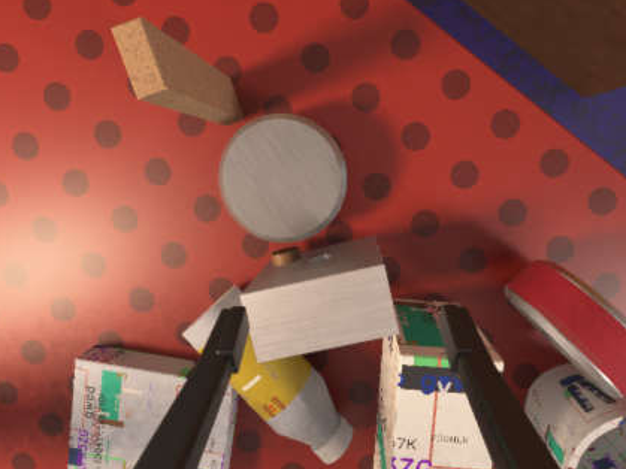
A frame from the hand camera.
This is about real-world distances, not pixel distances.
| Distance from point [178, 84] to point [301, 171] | 9.0 cm |
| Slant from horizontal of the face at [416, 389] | 0 deg |
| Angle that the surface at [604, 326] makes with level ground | 23 deg |
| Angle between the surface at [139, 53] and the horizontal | 0 deg |
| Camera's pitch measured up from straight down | 12 deg |
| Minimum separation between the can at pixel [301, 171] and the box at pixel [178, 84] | 1.1 cm |
